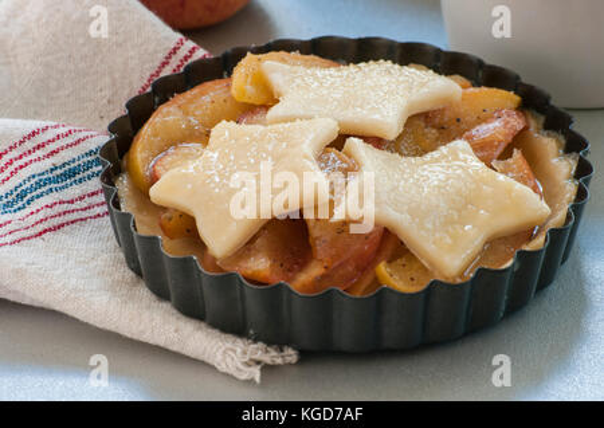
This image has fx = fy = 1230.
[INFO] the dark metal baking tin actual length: 11.5 cm
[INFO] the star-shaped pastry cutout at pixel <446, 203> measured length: 5.3 cm
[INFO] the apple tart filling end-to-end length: 11.9 cm
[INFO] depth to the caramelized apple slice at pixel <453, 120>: 34.9 cm
